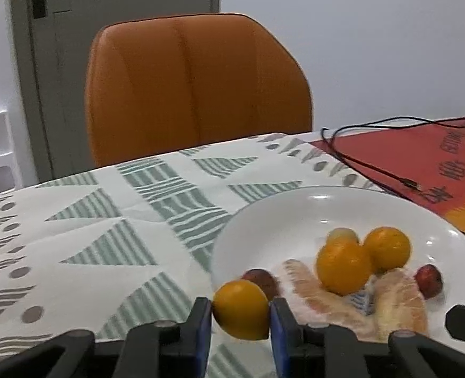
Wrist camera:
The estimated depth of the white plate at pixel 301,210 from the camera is 336 millimeters.
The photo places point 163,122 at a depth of 729 millimeters.
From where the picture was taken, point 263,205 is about 326 millimeters away.
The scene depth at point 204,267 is 309 millimeters.
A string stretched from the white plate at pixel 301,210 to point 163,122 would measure 460 millimeters.
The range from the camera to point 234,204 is 393 millimeters.
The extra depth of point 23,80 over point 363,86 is 327 millimeters.
